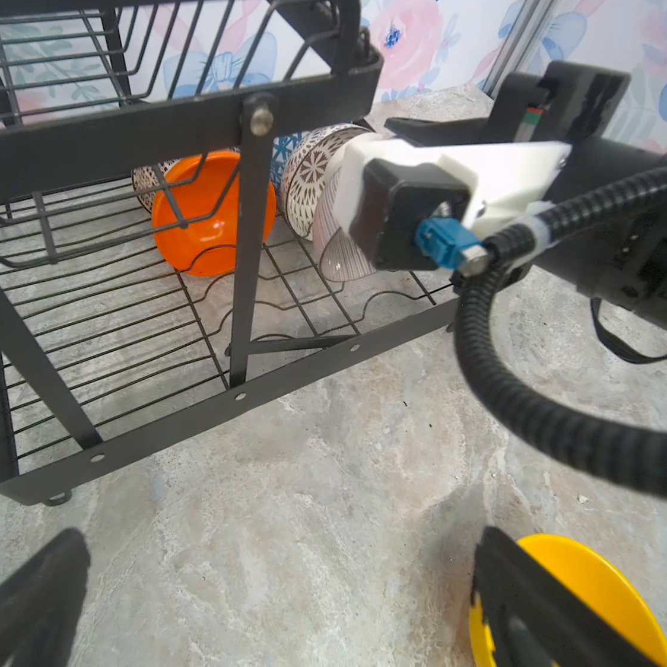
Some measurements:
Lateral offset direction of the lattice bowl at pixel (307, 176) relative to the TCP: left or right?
Right.

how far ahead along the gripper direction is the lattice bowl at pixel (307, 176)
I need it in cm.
32.8 cm.

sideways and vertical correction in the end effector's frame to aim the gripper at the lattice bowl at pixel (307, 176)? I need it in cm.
2.9 cm right, then 3.2 cm up.

